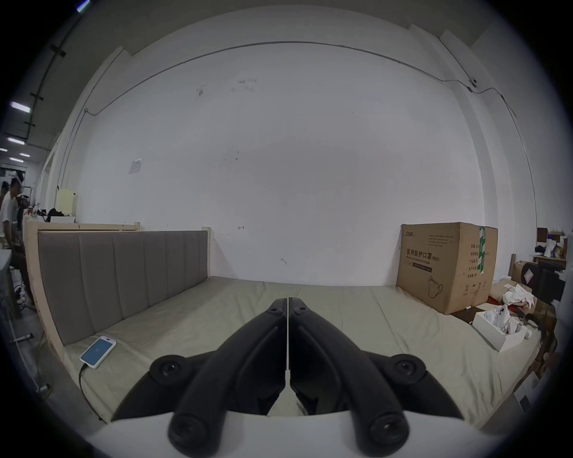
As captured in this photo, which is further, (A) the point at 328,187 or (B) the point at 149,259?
(A) the point at 328,187

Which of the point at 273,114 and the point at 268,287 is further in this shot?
the point at 273,114

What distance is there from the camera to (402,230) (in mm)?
1167

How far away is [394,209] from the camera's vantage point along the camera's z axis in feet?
3.838

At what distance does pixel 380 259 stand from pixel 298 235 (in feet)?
2.208

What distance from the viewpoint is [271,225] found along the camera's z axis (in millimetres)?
1226

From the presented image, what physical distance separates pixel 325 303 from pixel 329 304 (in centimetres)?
2.6

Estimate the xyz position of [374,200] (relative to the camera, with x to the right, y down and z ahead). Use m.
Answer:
(0.670, -0.227, 1.182)

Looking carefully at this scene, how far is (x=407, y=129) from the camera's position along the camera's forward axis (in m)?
1.143

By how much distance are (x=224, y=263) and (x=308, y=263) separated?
64.0 cm

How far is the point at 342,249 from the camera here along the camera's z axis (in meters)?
1.196

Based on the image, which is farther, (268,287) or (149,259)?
(268,287)

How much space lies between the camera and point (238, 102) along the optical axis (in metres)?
1.248

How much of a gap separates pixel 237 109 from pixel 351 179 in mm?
1176

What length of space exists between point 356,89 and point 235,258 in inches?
74.81

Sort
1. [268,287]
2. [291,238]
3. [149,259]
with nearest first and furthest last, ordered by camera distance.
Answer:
[149,259], [268,287], [291,238]

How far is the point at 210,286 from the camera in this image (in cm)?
100.7

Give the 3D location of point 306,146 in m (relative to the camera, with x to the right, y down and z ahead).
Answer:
(0.154, -0.649, 1.210)

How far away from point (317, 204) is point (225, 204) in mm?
698

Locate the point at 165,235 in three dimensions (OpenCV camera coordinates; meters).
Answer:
(-0.623, 0.029, 0.730)

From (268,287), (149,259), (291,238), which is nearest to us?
(149,259)

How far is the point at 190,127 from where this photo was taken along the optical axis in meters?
1.276

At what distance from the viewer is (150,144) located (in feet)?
4.288
